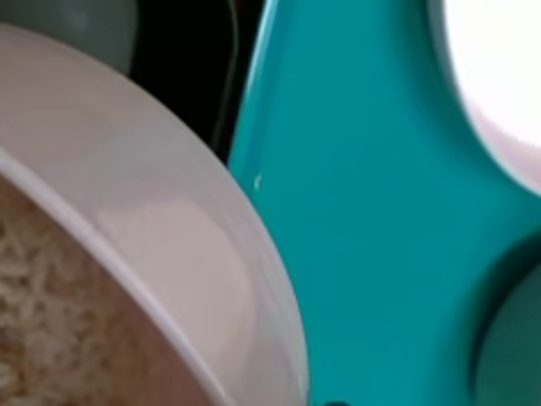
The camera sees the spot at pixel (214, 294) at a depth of 3.1 inches.
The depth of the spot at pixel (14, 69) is 3.3 inches.
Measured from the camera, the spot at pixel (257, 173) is 9.0 inches away.
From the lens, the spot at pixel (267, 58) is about 8.5 inches away.
